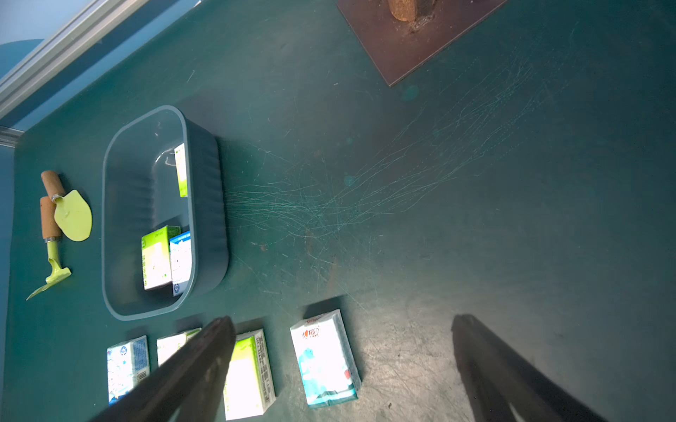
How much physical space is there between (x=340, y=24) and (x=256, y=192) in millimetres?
242

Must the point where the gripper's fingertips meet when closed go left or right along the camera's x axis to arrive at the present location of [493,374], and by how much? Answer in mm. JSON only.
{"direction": "right", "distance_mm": 48}

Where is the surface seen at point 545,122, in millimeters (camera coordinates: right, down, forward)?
(202, -71, 229)

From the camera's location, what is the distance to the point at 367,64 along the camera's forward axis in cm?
30.0

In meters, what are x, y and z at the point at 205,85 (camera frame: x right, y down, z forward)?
(-0.219, -0.179, 0.391)

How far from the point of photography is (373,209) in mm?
272

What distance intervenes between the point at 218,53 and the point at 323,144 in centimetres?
25.5

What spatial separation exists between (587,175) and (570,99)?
0.070m

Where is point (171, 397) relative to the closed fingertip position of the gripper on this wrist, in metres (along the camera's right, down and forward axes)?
(-0.046, -0.001, -0.031)

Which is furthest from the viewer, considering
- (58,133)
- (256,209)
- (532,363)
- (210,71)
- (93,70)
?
(58,133)

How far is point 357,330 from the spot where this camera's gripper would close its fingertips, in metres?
0.185

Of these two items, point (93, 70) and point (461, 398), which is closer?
point (461, 398)

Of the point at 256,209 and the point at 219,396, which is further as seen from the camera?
the point at 256,209

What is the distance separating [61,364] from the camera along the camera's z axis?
1.348ft

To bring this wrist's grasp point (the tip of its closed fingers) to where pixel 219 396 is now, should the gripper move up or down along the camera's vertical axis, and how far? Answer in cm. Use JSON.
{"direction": "down", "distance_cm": 1.9}

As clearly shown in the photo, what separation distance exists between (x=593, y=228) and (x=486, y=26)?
0.216 meters

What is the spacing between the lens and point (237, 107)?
0.361 m

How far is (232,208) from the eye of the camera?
0.339 metres

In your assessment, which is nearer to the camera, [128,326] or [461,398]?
[461,398]

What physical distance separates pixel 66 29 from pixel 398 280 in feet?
2.243

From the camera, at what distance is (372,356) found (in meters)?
0.251

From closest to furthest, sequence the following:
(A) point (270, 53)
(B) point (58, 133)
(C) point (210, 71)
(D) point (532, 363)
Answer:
(D) point (532, 363) < (A) point (270, 53) < (C) point (210, 71) < (B) point (58, 133)

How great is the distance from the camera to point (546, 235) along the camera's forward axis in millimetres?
217

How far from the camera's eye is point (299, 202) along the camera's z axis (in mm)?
304

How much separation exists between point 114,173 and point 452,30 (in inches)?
19.26

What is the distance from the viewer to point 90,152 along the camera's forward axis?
18.51 inches

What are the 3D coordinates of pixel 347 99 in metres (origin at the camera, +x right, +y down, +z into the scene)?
(0.013, -0.121, 0.302)
